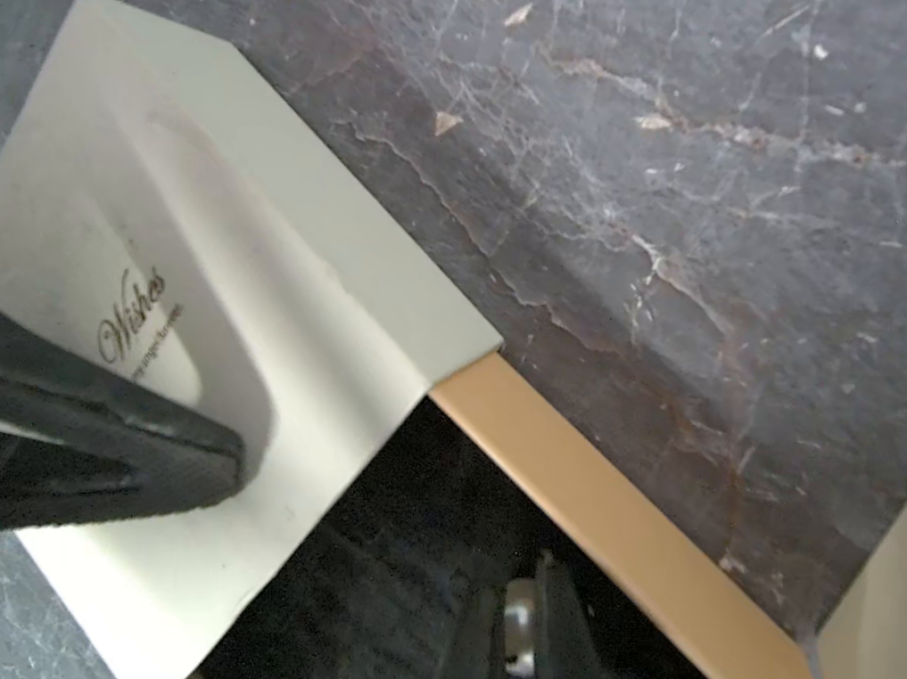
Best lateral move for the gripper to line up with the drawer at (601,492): right.
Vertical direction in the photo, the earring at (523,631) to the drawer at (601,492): up.
